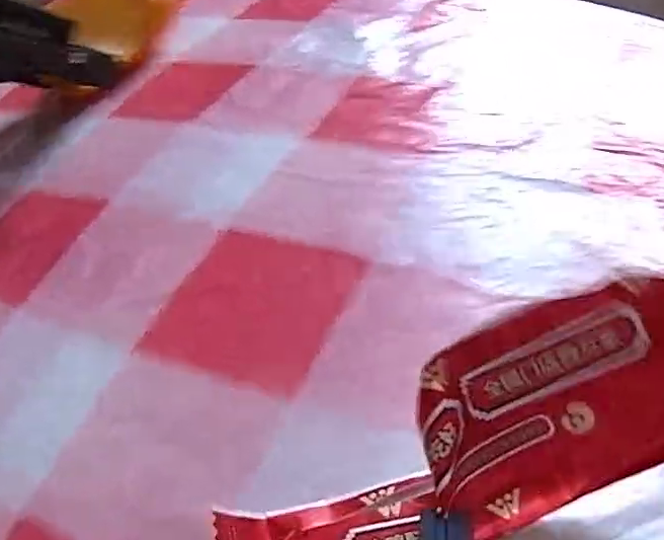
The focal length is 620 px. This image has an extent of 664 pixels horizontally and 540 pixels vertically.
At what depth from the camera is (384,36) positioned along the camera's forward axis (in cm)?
32.1

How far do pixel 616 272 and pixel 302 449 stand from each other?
0.11 m

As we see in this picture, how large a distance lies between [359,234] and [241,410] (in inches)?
2.92

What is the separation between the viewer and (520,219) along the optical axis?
20.5cm

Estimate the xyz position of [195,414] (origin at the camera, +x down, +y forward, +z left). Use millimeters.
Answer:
(38, 162, 38)

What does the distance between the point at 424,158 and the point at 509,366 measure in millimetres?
129

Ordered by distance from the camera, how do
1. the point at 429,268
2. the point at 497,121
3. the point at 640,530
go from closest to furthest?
the point at 640,530 < the point at 429,268 < the point at 497,121

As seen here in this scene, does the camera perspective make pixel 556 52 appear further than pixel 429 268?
Yes

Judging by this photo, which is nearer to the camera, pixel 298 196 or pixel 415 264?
pixel 415 264

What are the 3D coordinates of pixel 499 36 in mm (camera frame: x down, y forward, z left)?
(-130, 314, -85)

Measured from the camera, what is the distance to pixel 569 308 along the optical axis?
0.12 meters

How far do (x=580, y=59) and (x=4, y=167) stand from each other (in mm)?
293

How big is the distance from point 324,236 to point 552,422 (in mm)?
111

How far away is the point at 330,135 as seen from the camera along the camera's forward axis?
0.827ft

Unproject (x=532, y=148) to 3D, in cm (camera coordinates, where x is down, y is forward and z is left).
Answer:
(-5.0, 23.5, -7.8)

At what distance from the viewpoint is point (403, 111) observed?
0.26m

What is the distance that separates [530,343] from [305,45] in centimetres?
25.0

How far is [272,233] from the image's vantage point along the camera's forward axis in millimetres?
211

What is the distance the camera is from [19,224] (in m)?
0.24

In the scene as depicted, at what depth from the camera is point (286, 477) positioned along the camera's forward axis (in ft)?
0.47

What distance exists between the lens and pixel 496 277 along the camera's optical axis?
7.33 inches

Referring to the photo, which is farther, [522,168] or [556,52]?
[556,52]

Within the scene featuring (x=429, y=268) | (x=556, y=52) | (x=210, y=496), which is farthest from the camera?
(x=556, y=52)
